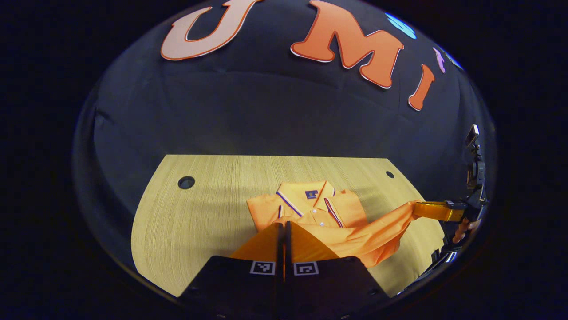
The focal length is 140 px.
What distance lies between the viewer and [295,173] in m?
0.499

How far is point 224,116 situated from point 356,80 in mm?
442

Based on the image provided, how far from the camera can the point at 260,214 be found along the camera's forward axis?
0.330 metres

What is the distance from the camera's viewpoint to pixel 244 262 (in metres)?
0.062

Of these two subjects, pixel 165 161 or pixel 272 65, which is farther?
pixel 165 161

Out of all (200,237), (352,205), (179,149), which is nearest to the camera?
(200,237)

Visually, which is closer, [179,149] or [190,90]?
[190,90]

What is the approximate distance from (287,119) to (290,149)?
0.470 ft

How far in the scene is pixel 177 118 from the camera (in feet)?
1.151

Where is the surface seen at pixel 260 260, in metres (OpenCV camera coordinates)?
(-0.015, 0.072, 0.070)

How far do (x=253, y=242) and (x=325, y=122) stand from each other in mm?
465

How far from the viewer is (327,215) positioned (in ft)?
1.153

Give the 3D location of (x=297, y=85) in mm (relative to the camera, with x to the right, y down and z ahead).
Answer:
(39, -249, 348)

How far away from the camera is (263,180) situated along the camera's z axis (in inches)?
17.48

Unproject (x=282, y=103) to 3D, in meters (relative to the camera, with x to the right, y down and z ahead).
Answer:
(-0.004, -0.199, 0.389)

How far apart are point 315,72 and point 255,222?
0.477 metres

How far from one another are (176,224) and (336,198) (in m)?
0.455

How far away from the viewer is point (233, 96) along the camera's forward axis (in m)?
0.349

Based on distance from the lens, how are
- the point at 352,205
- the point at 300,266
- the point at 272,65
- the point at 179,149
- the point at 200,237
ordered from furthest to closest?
the point at 179,149
the point at 352,205
the point at 272,65
the point at 200,237
the point at 300,266

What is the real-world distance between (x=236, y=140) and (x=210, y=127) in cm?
10.6

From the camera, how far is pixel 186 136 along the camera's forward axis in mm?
413

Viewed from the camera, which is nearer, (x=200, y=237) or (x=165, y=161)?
(x=200, y=237)

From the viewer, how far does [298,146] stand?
0.533 meters
